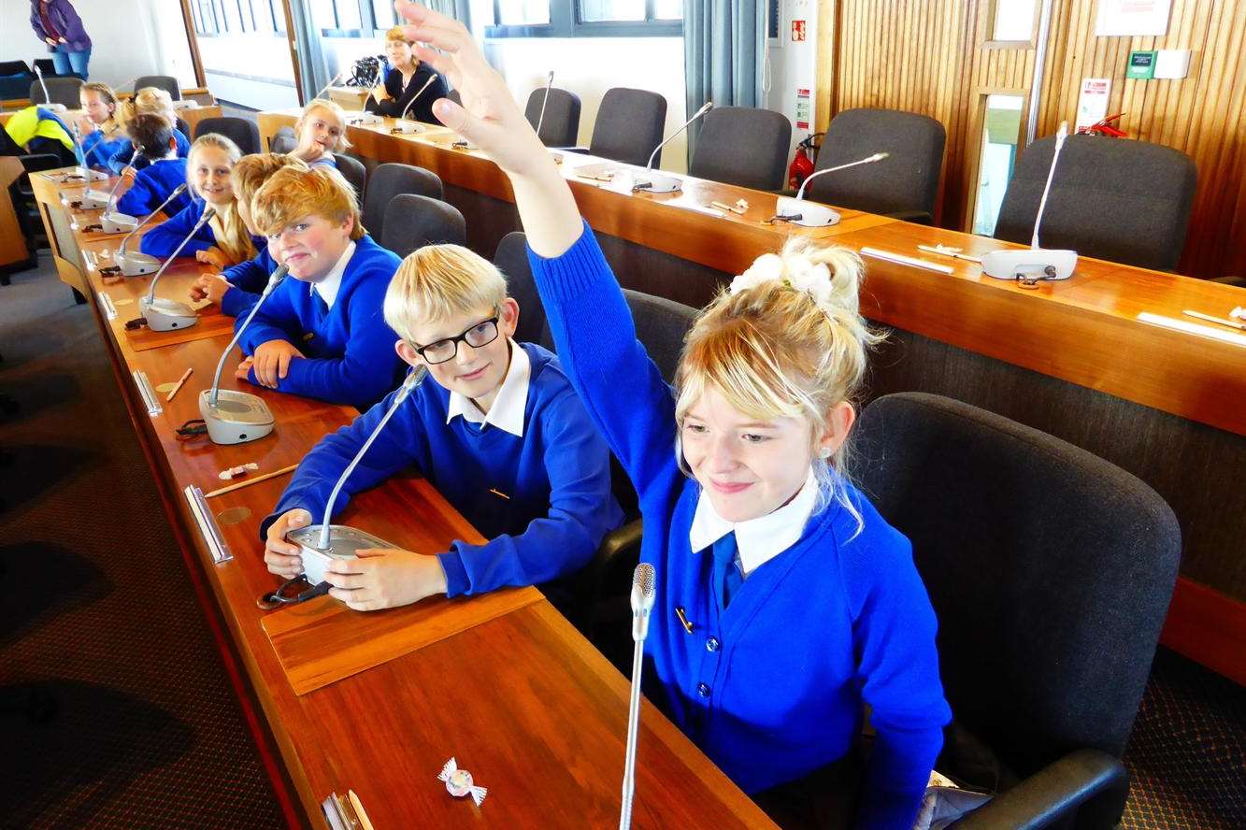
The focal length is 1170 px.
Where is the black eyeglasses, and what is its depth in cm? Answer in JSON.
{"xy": [452, 343], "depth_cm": 174.0}
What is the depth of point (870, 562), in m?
1.32
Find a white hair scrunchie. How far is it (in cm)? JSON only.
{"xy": [790, 276], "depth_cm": 136.6}
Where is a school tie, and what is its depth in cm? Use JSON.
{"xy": [726, 568], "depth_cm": 140.8}
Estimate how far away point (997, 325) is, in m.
2.37
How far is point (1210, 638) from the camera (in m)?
2.20
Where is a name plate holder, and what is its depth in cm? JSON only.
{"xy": [207, 525], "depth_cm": 174.6}
